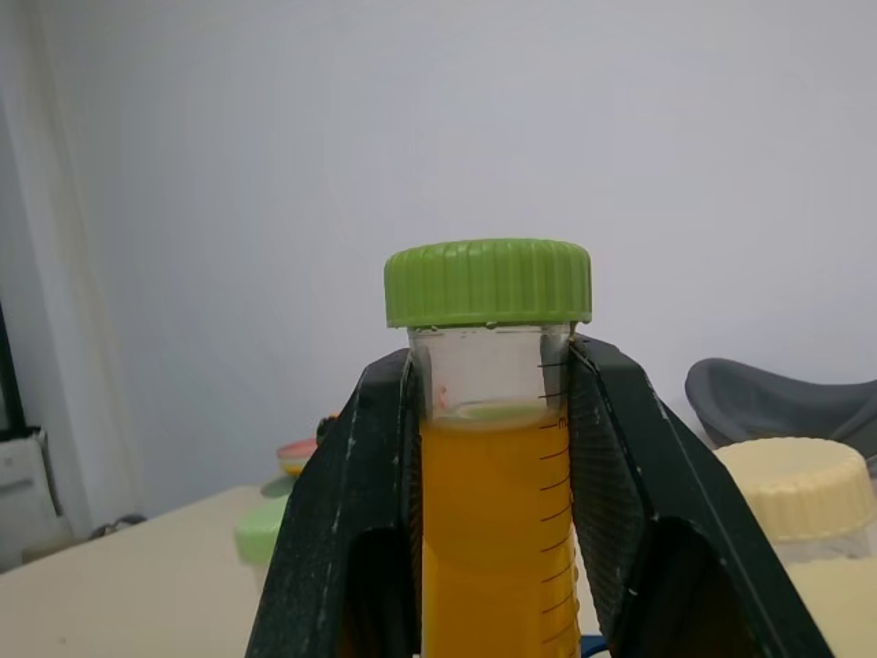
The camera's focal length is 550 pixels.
- width (the green cap at (473, 281)) (millimeters): 12
- the green cap at (473, 281) len (millimeters): 32
